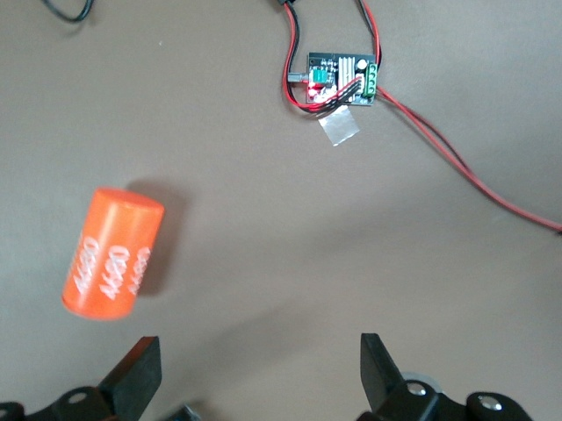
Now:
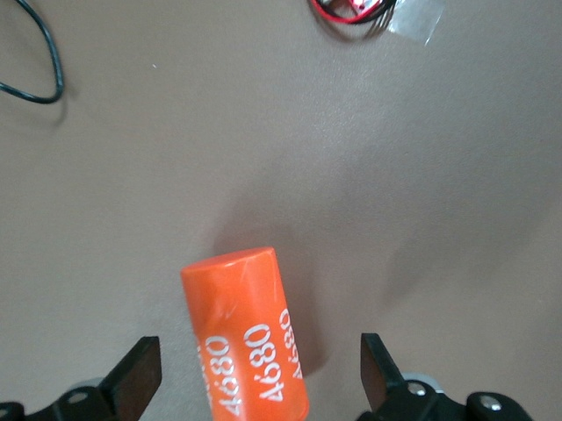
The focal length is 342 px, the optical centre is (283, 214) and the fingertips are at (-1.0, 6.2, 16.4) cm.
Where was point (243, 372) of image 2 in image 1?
[98, 270]
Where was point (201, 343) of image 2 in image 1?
[82, 238]
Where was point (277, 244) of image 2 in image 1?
[171, 206]
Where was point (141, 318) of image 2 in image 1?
[54, 199]
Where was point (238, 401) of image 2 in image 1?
[85, 284]
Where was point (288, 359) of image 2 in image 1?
[132, 279]
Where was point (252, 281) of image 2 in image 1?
[136, 222]
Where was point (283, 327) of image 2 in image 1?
[139, 259]
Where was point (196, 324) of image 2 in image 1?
[86, 225]
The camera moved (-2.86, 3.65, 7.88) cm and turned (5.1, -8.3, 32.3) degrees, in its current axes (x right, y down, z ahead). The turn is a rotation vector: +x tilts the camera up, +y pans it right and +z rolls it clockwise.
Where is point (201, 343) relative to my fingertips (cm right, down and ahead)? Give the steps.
Match in image 1: (82, 238)
Lens distortion: small, but the parallax is too slight for a reliable depth
Depth by eye ≈ 15.0 cm
Right of the camera = (x - centre x) * depth / focal length = (201 - 283) * 15.0 / 342 = -3.6 cm
Down from the camera = (y - centre y) * depth / focal length = (343 - 214) * 15.0 / 342 = 5.7 cm
Offset = (right, down, depth) - fingertips = (-3.6, 5.7, 15.0) - (-1.0, 6.2, 16.4) = (-2.6, -0.5, -1.4) cm
If I closed now, would that point be between the fingertips? maybe
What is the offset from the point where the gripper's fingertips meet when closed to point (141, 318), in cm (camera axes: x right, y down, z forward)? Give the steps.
Match in image 1: (54, 199)
Lens distortion: small, but the parallax is too slight for a reliable depth
Depth by eye ≈ 18.9 cm
Right of the camera = (x - centre x) * depth / focal length = (141 - 283) * 18.9 / 342 = -7.8 cm
Down from the camera = (y - centre y) * depth / focal length = (318 - 214) * 18.9 / 342 = 5.7 cm
Offset = (right, down, depth) - fingertips = (-7.8, 5.7, 18.9) - (-1.0, 6.2, 16.4) = (-6.8, -0.5, 2.5) cm
If I closed now, would that point be between the fingertips? no
